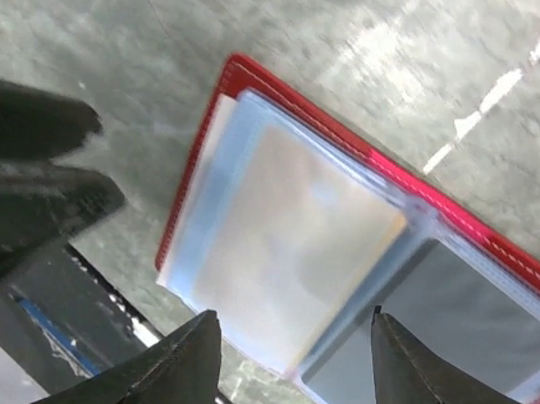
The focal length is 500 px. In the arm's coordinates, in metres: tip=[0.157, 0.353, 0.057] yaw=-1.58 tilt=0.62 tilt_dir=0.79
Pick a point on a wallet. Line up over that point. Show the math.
Wallet: at (298, 226)
Spot straight below the gripper: (348, 271)
Gap right in the picture ≈ -0.019 m
Gap up in the picture ≈ 0.015 m
Picture right, in the arm's axes = (cos(yaw), sin(yaw)) = (cos(-1.58), sin(-1.58)) = (-0.009, -1.000)
Picture up, in the arm's axes = (-sin(yaw), cos(yaw)) = (1.000, -0.009)
Move = gap right × picture right + gap up × picture up = -0.019 × (-0.009, -1.000) + 0.015 × (1.000, -0.009) = (0.015, 0.019) m
Goal = tip + move = (0.157, 0.353) + (0.015, 0.019) = (0.172, 0.372) m
Length of the move = √(0.015² + 0.019²) = 0.024 m
Lined up before the move (within 0.02 m)? 0.024 ≥ 0.02, so no
